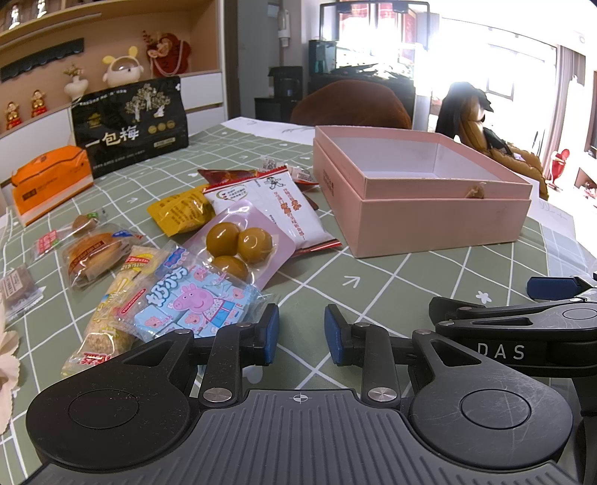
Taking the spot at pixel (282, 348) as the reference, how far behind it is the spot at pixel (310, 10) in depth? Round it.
168 cm
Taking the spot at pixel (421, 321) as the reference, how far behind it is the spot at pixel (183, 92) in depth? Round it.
99 cm
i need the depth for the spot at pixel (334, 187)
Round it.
26 cm
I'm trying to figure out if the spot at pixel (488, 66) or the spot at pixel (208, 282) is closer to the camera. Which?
the spot at pixel (208, 282)
